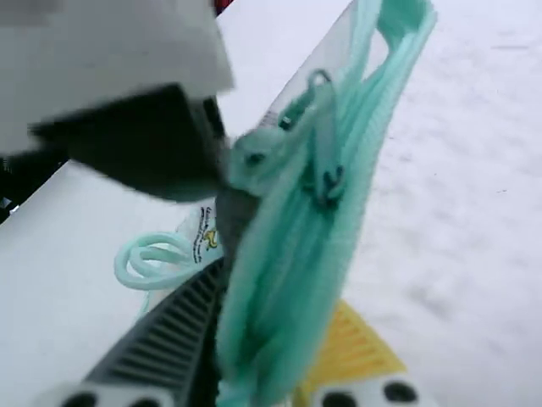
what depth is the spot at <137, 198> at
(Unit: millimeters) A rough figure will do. 365 millimeters.
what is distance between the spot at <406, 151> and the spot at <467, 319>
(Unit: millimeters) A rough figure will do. 120 millimeters.
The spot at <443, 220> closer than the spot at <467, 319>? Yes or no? No.
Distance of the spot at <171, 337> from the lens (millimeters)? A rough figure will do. 93 millimeters.
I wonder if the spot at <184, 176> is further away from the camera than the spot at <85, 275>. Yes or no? No.
